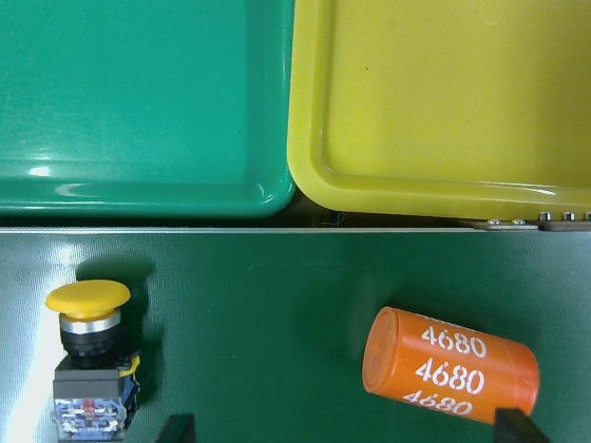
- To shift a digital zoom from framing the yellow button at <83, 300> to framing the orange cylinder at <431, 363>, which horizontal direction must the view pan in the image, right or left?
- right
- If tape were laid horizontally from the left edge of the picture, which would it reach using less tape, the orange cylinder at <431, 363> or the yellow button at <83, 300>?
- the yellow button
